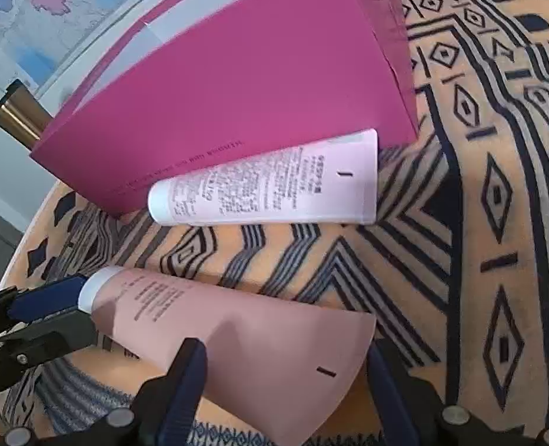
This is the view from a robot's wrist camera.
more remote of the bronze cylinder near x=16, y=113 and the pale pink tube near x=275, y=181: the bronze cylinder
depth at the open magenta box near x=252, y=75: 16 centimeters
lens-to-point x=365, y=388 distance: 12 centimeters
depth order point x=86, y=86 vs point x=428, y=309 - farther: point x=86, y=86
